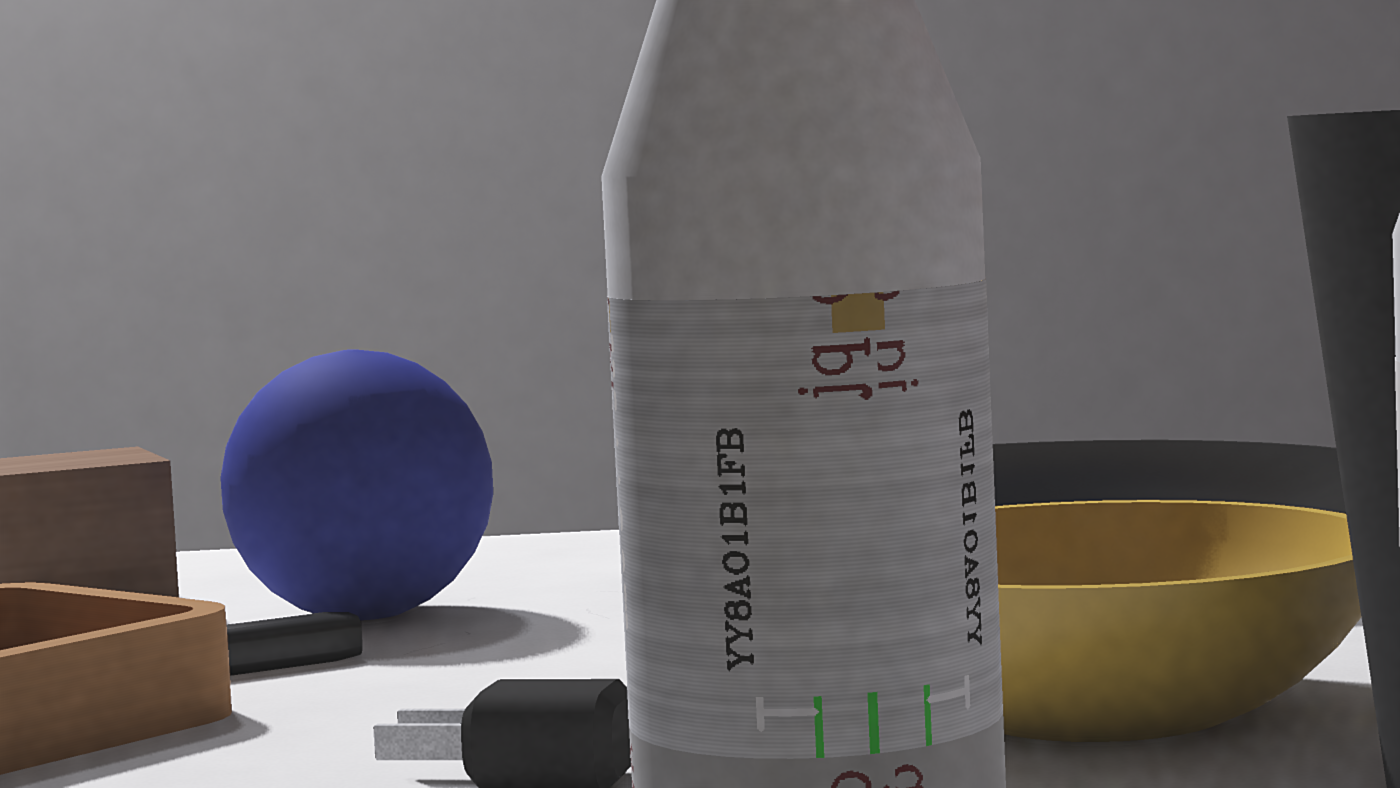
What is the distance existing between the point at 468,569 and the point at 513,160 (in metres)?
2.733

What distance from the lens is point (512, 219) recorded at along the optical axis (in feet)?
11.320

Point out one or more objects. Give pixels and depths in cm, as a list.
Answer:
- bowl (1163, 630): 46.1 cm
- charger (523, 734): 46.8 cm

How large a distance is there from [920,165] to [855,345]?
24mm

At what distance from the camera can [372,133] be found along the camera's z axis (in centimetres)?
340.5

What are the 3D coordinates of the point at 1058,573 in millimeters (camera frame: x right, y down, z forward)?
(75, 37, 561)

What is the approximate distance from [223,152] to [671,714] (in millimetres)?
3108

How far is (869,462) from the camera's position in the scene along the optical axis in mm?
327

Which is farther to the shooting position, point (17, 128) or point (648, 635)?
point (17, 128)

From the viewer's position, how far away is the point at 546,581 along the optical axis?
712 mm

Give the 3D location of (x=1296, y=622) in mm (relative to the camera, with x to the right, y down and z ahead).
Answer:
(104, 40, 471)

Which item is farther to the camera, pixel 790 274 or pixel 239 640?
pixel 239 640

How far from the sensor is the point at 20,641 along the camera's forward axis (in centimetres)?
59.8

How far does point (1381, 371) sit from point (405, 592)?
29.6cm

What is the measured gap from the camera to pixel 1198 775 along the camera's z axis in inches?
18.22

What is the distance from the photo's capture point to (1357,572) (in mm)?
436

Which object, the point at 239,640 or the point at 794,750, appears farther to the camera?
the point at 239,640

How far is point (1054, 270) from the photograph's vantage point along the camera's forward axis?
3606mm
